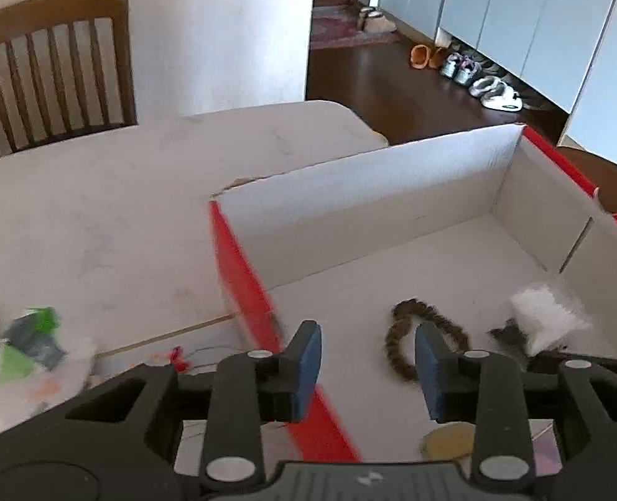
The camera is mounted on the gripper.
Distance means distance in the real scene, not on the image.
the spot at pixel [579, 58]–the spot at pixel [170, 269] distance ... 193.3 cm.
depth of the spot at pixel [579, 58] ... 160.4 cm.
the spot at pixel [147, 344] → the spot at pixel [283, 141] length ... 27.9 cm.
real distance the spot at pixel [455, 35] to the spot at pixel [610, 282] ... 234.6 cm.
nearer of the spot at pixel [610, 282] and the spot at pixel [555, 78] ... The spot at pixel [610, 282].
